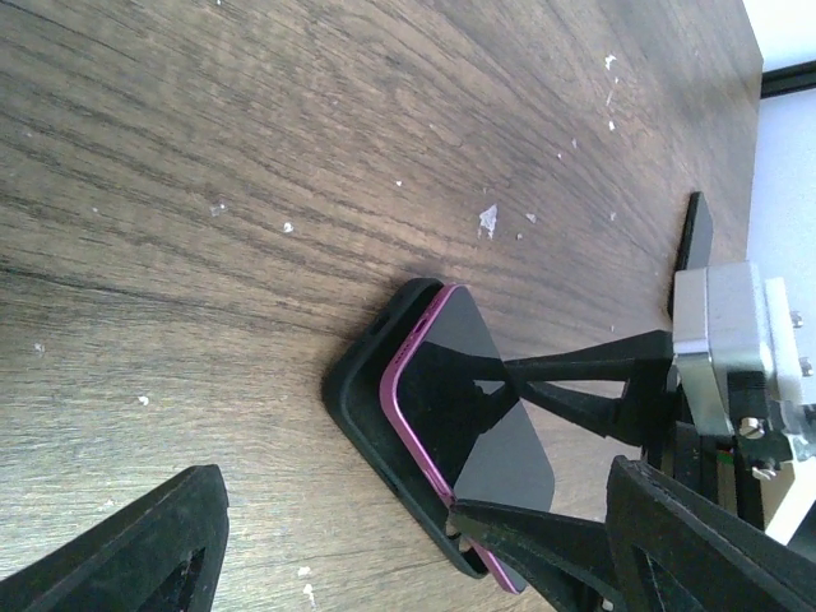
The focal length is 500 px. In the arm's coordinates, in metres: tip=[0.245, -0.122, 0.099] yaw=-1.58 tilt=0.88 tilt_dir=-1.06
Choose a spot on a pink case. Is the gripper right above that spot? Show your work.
Pink case: at (415, 338)
Where the gripper would land: (208, 412)
Error right in the picture ≈ 0.075 m
Error up in the picture ≈ 0.019 m
Picture right, in the arm's axes = (cos(yaw), sin(yaw)) = (cos(-1.58), sin(-1.58)) = (-0.009, -1.000)
Picture up, in the arm's axes = (-sin(yaw), cos(yaw)) = (1.000, -0.009)
Move = error right × picture right + error up × picture up = 0.075 × (-0.009, -1.000) + 0.019 × (1.000, -0.009) = (0.018, -0.075) m
Goal = tip + move = (0.245, -0.122) + (0.018, -0.075) = (0.263, -0.197) m
Distance to move = √(0.018² + (-0.075)²) = 0.077 m
Lined up (within 0.02 m)? 0.077 ≥ 0.02, so no
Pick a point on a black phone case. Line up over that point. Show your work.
Black phone case: at (352, 381)
Where the gripper would land: (208, 412)
Error right in the picture ≈ 0.047 m
Error up in the picture ≈ 0.004 m
Picture right, in the arm's axes = (cos(yaw), sin(yaw)) = (cos(-1.58), sin(-1.58)) = (-0.009, -1.000)
Picture up, in the arm's axes = (-sin(yaw), cos(yaw)) = (1.000, -0.009)
Move = error right × picture right + error up × picture up = 0.047 × (-0.009, -1.000) + 0.004 × (1.000, -0.009) = (0.004, -0.047) m
Goal = tip + move = (0.245, -0.122) + (0.004, -0.047) = (0.249, -0.169) m
Distance to move = √(0.004² + (-0.047)²) = 0.047 m
Lined up already (within 0.02 m)? 0.047 ≥ 0.02, so no
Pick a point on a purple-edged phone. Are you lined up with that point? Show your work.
Purple-edged phone: at (449, 398)
Where the gripper would land: (208, 412)
Error right in the picture ≈ 0.093 m
Error up in the picture ≈ -0.008 m (measured in the arm's xy plane; from this camera angle, the point appears above the landing spot)
Picture right, in the arm's axes = (cos(yaw), sin(yaw)) = (cos(-1.58), sin(-1.58)) = (-0.009, -1.000)
Picture up, in the arm's axes = (-sin(yaw), cos(yaw)) = (1.000, -0.009)
Move = error right × picture right + error up × picture up = 0.093 × (-0.009, -1.000) + (-0.008) × (1.000, -0.009) = (-0.009, -0.093) m
Goal = tip + move = (0.245, -0.122) + (-0.009, -0.093) = (0.236, -0.215) m
Distance to move = √((-0.009)² + (-0.093)²) = 0.093 m
Lined up (within 0.02 m)? 0.093 ≥ 0.02, so no
